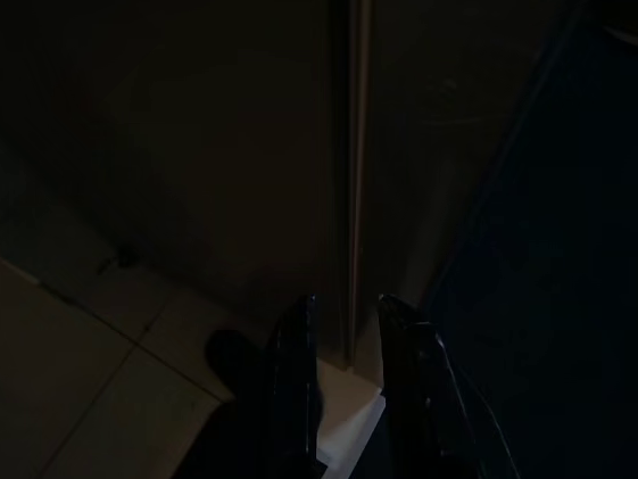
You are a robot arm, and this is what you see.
Q: Of the spot at pixel [108, 393] and the spot at pixel [429, 438], which is a longer way from the camera?
A: spot at pixel [108, 393]
Q: Give me the range from the camera to the spot at pixel [448, 369]. Measure in m. Just the number.
A: 0.080
Q: which one closer to camera, the spot at pixel [400, 323] or the spot at pixel [175, 378]?
A: spot at pixel [400, 323]
Q: Could you estimate how far the spot at pixel [94, 388] is from the camera? Measure in m. Just the number.
A: 0.603
Q: What is the depth value of the spot at pixel [475, 396]? Measure in m. Just the number.
A: 0.077
Q: Distance of the spot at pixel [108, 393] relative to the spot at pixel [94, 388]? Measure in m. Just the number.
A: 0.021
